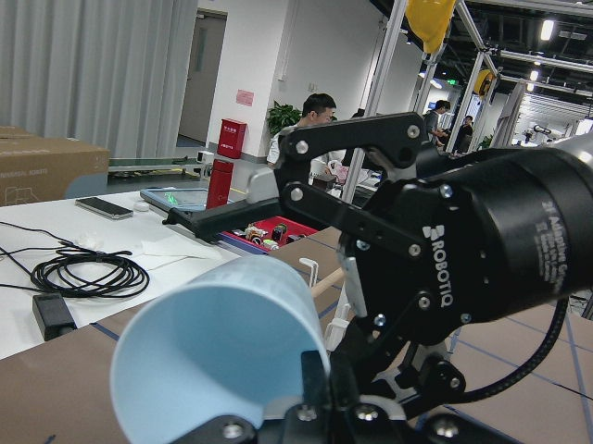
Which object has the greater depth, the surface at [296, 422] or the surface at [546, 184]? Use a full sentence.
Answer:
In this photo, of the surface at [296, 422] and the surface at [546, 184], the more distant one is the surface at [546, 184].
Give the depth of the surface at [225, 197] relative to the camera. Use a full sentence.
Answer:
The camera is separated from the surface at [225, 197] by 52.5 inches.
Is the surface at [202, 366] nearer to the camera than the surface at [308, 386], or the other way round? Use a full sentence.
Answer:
For the surface at [308, 386] versus the surface at [202, 366], closer to the camera is the surface at [308, 386].
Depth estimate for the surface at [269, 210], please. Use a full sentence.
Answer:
Measured from the camera, the surface at [269, 210] is 7.0 inches away.
